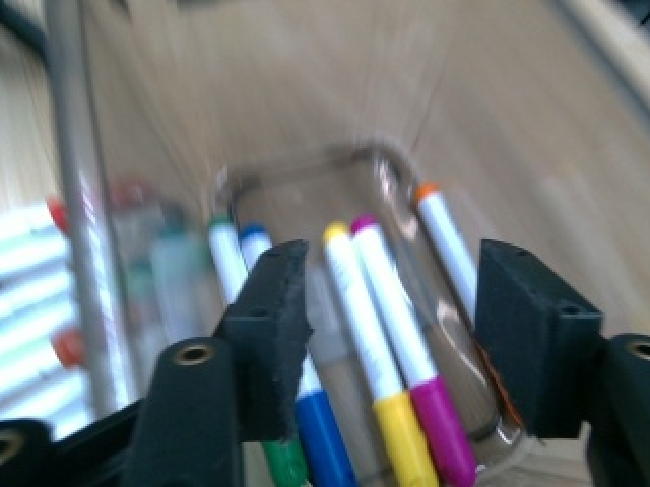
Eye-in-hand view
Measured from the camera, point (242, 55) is 12 in away.
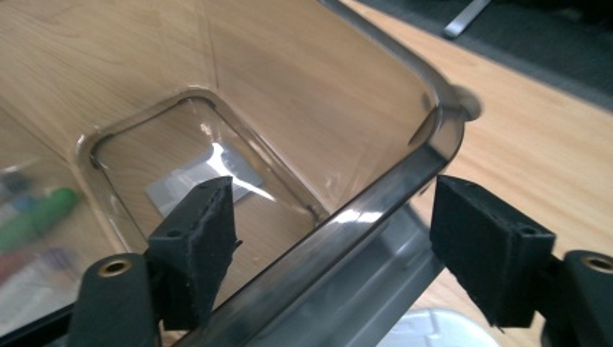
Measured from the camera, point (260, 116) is 11 in away.
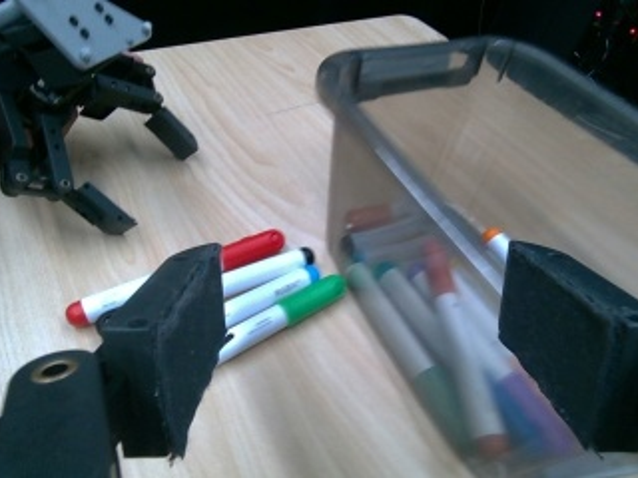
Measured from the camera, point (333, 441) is 9 in away.
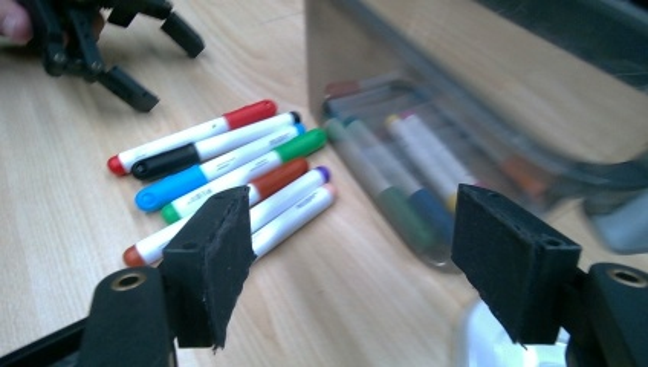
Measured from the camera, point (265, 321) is 8 in away.
